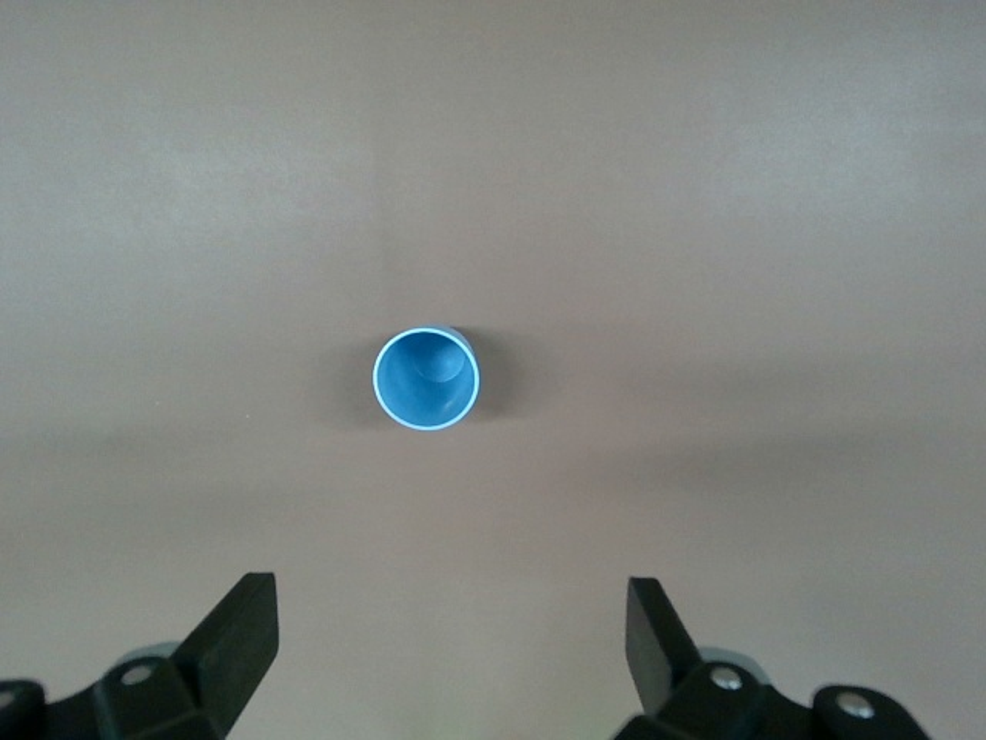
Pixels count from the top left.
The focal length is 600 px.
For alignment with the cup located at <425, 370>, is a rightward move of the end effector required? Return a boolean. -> false
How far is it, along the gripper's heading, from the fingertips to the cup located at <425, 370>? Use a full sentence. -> Ignoring sideways offset, the cup located at <425, 370> is ahead of the fingertips along the gripper's axis by 393 millimeters.
